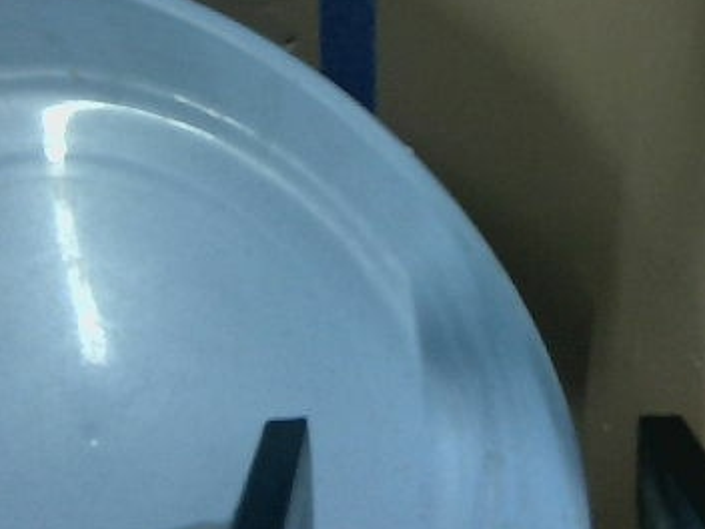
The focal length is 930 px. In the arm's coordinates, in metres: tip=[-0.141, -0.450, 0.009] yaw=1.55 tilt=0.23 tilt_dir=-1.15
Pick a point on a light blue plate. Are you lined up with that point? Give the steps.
Light blue plate: pixel (81, 233)
Spot straight below the gripper: (475, 449)
Error right in the image ≈ -0.076 m
Error up in the image ≈ 0.035 m
Image right, in the arm's axes = (cos(yaw), sin(yaw)) = (cos(1.55), sin(1.55)) = (0.021, 1.000)
Image up, in the arm's axes = (-sin(yaw), cos(yaw)) = (-1.000, 0.021)
Move = error right · image right + error up · image up = -0.076 · (0.021, 1.000) + 0.035 · (-1.000, 0.021) = (-0.037, -0.075) m
New position = tip + move = (-0.141, -0.450) + (-0.037, -0.075) = (-0.178, -0.525) m
Distance to move = √((-0.037)² + (-0.075)²) = 0.084 m
Lined up (within 0.02 m)? 0.084 ≥ 0.02, so no
